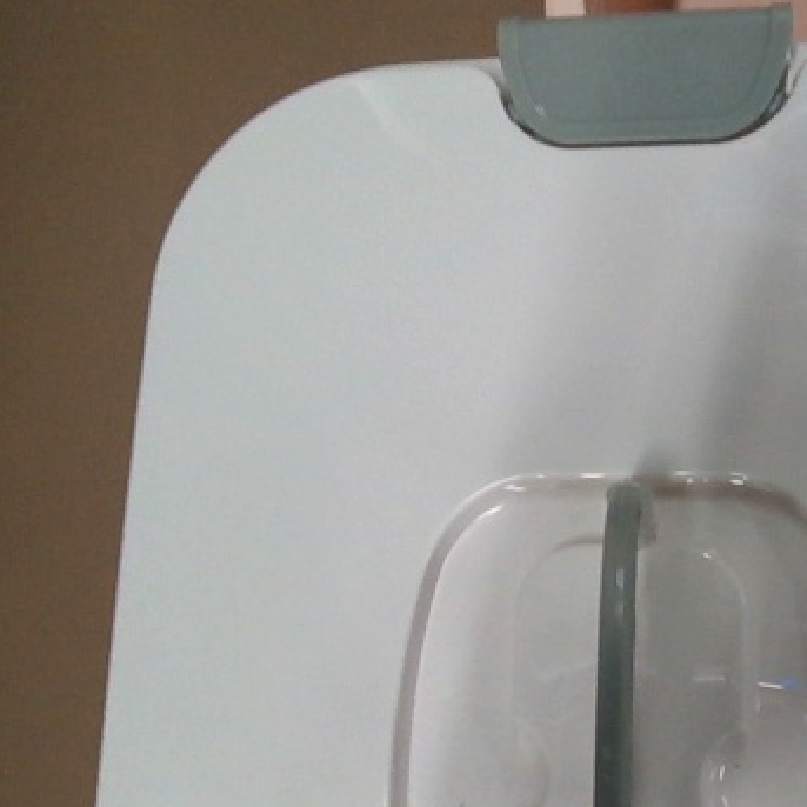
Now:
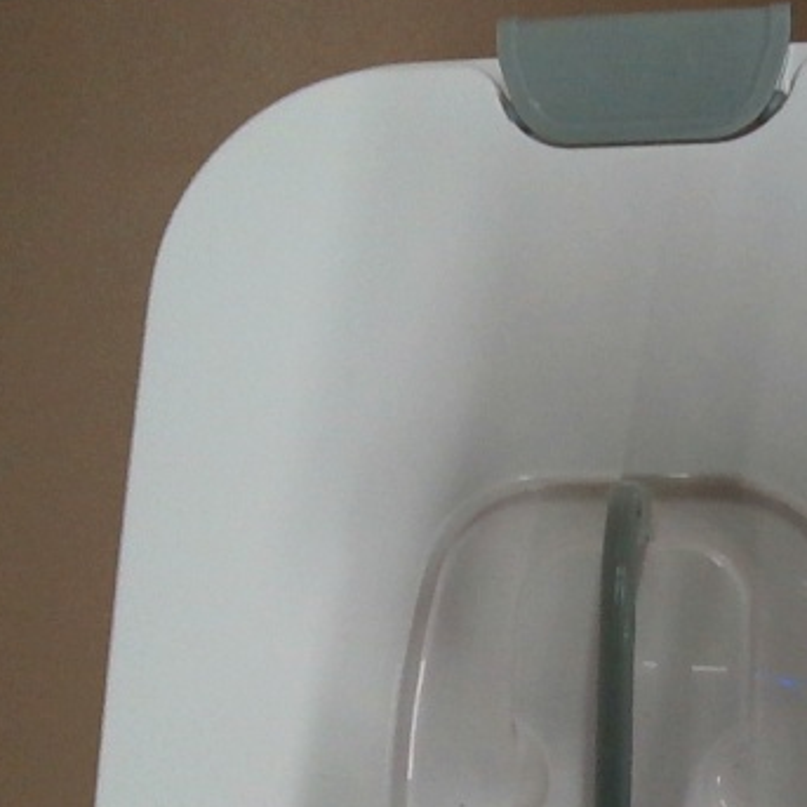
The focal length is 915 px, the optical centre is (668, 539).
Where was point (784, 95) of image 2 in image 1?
moved
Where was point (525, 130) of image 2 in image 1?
moved
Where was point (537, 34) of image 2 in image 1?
moved
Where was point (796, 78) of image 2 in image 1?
moved
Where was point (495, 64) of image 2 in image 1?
moved
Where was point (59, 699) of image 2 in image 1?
out of view
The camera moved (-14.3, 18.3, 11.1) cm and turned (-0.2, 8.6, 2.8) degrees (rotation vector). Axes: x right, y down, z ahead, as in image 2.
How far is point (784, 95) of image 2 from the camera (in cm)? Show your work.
Same point in image 1: it moved, so can't triangulate
Depth ≈ 18.2 cm
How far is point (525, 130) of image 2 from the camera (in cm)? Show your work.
Same point in image 1: it moved, so can't triangulate
Depth ≈ 18.6 cm
